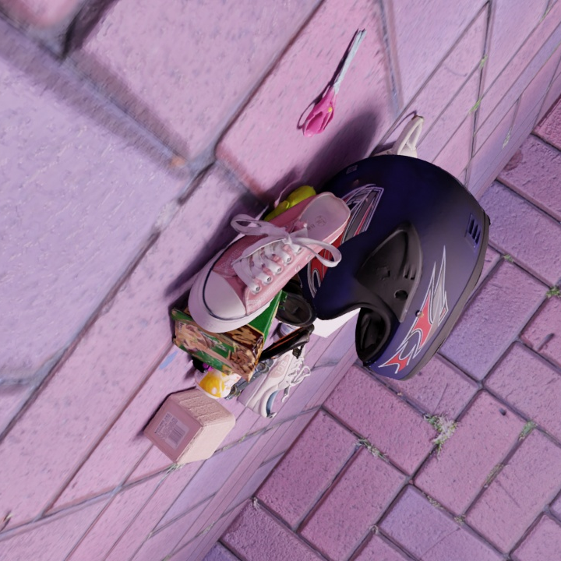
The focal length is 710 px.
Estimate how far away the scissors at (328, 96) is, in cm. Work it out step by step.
Edge pixels: (366, 32), (301, 132)
True span across the line of sight ≈ 13.5 cm
Span in pixels = √((366 − 301)² + (132 − 32)²) = 119 px
Depth = focal length × true span / span in pixels = 710 × 13.5 / 119 = 80.5 cm
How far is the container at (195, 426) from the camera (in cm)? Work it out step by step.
Edge pixels: (219, 400), (169, 459)
True span across the line of sight ≈ 11.9 cm
Span in pixels = √((219 − 169)² + (459 − 400)²) = 77 px
Depth = focal length × true span / span in pixels = 710 × 11.9 / 77 = 109.7 cm
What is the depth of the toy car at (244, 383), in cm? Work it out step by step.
Edge pixels: (225, 398), (273, 359)
True span across the line of sight ≈ 11.7 cm
Span in pixels = √((273 − 225)² + (398 − 359)²) = 62 px
Depth = focal length × true span / span in pixels = 710 × 11.7 / 62 = 134.0 cm
